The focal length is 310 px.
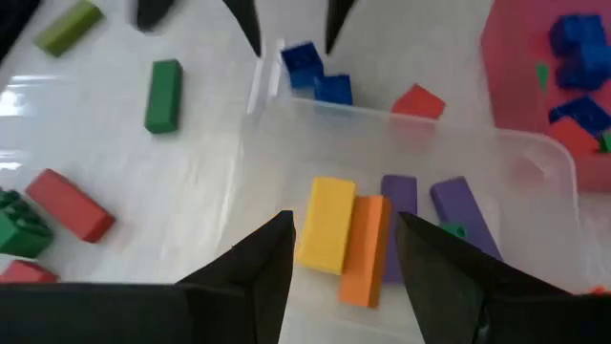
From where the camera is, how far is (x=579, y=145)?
21.6 centimetres

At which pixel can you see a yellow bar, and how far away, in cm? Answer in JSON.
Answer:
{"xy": [325, 225], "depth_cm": 20.0}

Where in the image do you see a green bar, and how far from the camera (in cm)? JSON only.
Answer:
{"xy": [163, 94], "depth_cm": 27.9}

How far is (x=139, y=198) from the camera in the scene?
255 millimetres

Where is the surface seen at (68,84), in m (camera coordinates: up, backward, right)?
(0.093, -0.312, -0.245)

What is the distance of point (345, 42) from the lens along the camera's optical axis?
12.20 inches

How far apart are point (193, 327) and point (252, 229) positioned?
0.202 metres

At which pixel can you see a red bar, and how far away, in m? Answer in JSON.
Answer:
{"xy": [70, 204], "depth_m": 0.240}

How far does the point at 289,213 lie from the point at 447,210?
0.505ft

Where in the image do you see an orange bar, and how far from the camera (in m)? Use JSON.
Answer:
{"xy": [364, 250], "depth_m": 0.196}

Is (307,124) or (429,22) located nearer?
(307,124)

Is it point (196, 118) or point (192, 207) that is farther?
point (196, 118)

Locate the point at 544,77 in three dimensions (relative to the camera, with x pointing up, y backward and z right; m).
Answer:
(0.077, -0.241, 0.186)

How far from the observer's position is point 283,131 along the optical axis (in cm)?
27.1

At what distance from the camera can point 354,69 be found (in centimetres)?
29.4

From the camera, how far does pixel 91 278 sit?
231 mm

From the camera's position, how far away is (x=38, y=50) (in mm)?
336

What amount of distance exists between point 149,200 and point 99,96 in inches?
5.24

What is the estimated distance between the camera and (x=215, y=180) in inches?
10.12

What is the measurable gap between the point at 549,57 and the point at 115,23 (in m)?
0.453

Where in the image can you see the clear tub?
[535, 152]

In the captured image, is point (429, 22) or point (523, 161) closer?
point (523, 161)
